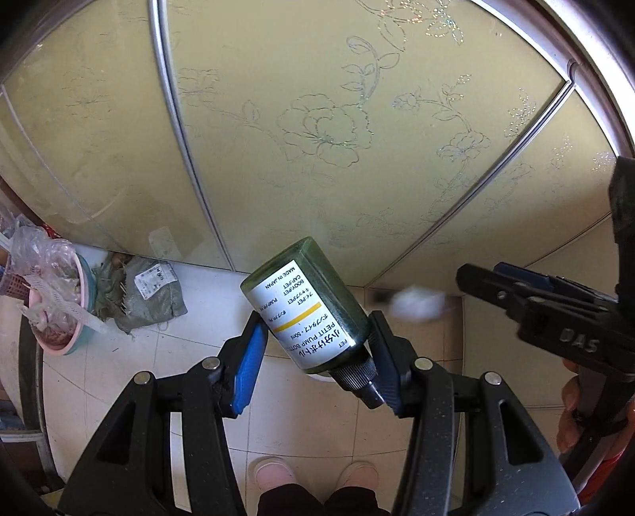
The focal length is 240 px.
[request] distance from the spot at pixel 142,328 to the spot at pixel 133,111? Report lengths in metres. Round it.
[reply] About 0.58 metres.
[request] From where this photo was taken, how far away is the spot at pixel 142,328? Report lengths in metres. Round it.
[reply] About 0.52 metres.
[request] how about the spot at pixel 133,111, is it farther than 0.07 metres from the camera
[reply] Yep.
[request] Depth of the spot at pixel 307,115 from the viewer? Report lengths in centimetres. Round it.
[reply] About 20 centimetres.
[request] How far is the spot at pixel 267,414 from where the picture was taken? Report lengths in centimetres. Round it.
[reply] About 50 centimetres.
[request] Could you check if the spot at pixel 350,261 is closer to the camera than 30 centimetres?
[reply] Nope.
